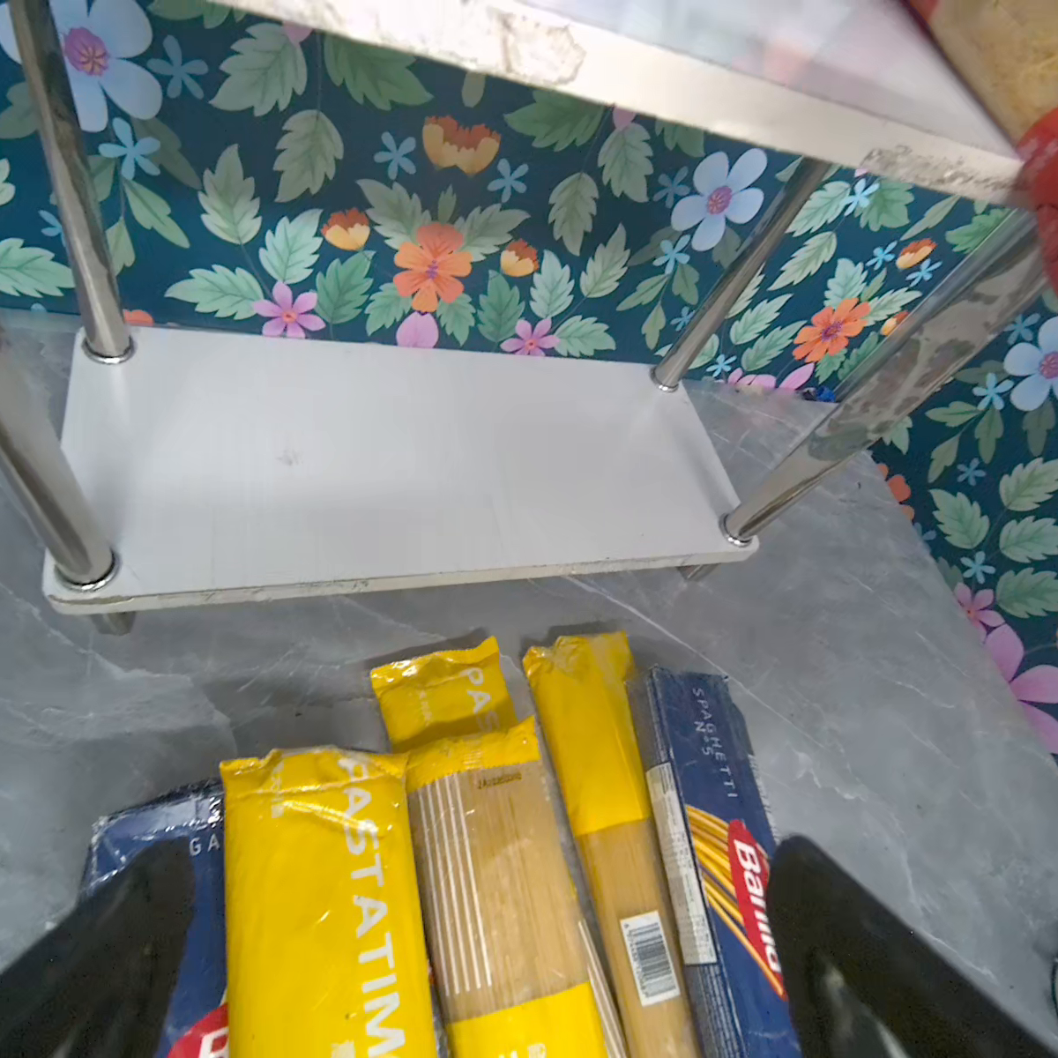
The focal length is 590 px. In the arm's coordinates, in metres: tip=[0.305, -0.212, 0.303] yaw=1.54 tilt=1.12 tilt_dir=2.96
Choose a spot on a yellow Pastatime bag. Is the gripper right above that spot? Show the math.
Yellow Pastatime bag: at (329, 994)
Where the gripper would land: (337, 957)
Gap right in the image ≈ -0.002 m
Gap up in the image ≈ -0.012 m
Image right, in the arm's axes = (cos(yaw), sin(yaw)) = (cos(1.54), sin(1.54)) = (0.031, 1.000)
Image up, in the arm's axes = (-sin(yaw), cos(yaw)) = (-1.000, 0.031)
Move = gap right * image right + gap up * image up = -0.002 * (0.031, 1.000) + (-0.012) * (-1.000, 0.031) = (0.012, -0.002) m
Goal = tip + move = (0.305, -0.212) + (0.012, -0.002) = (0.317, -0.214) m
Distance to move = sqrt(0.012^2 + (-0.002)^2) = 0.012 m
Lined up (within 0.02 m)? 0.012 < 0.02, so yes
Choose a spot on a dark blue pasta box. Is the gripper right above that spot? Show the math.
Dark blue pasta box: at (693, 736)
Where the gripper would land: (337, 957)
Gap right in the image ≈ 0.213 m
Gap up in the image ≈ 0.112 m
Image right, in the arm's axes = (cos(yaw), sin(yaw)) = (cos(1.54), sin(1.54)) = (0.031, 1.000)
Image up, in the arm's axes = (-sin(yaw), cos(yaw)) = (-1.000, 0.031)
Move = gap right * image right + gap up * image up = 0.213 * (0.031, 1.000) + 0.112 * (-1.000, 0.031) = (-0.105, 0.216) m
Goal = tip + move = (0.305, -0.212) + (-0.105, 0.216) = (0.200, 0.004) m
Distance to move = sqrt((-0.105)^2 + 0.216^2) = 0.240 m
Lined up (within 0.02 m)? 0.240 >= 0.02, so no
